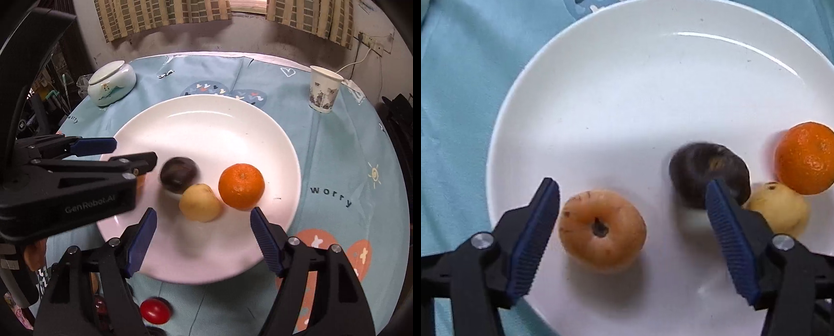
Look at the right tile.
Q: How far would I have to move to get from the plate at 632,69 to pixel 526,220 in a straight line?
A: Approximately 143 mm
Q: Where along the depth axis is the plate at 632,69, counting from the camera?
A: Approximately 201 mm
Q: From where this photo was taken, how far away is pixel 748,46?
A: Approximately 201 mm
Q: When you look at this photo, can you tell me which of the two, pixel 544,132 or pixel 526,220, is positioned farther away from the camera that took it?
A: Pixel 544,132
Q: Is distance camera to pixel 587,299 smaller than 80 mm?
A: Nope
